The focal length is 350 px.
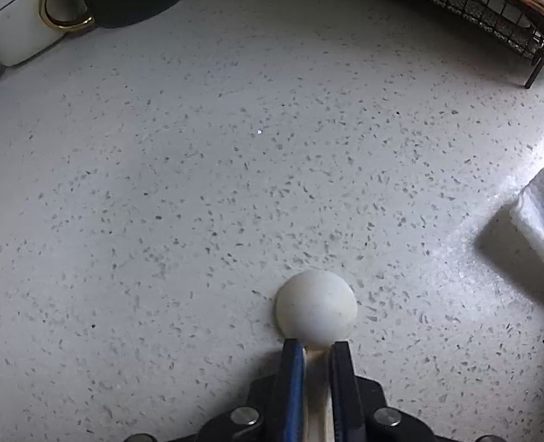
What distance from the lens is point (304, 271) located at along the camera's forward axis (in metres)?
0.13

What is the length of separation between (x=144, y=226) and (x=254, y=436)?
10.5cm

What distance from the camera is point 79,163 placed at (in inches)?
6.47

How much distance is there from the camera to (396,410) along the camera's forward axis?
0.07 metres

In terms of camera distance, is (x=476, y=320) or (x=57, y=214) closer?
(x=476, y=320)

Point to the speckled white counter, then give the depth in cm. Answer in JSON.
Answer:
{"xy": [197, 176], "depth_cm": 15.4}

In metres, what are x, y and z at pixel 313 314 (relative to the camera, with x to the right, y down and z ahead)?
(0.015, 0.034, 0.120)

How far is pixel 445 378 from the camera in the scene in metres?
0.11

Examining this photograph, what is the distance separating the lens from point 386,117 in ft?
0.53

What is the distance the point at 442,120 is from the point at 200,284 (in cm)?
14.5

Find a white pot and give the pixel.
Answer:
(18, 24)

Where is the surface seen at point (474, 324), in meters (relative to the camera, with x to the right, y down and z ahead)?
(0.083, 0.041, 0.119)

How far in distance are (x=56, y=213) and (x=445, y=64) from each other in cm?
23.9

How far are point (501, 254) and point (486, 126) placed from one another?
7.7cm

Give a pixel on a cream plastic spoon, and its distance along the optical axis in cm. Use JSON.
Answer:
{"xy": [316, 310], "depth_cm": 12.1}

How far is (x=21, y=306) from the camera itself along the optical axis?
0.441 feet

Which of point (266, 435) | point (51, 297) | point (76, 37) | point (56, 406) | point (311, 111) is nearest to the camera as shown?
point (266, 435)

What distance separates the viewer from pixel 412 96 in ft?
0.55

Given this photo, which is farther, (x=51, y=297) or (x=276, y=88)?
(x=276, y=88)

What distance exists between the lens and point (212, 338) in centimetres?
12.5
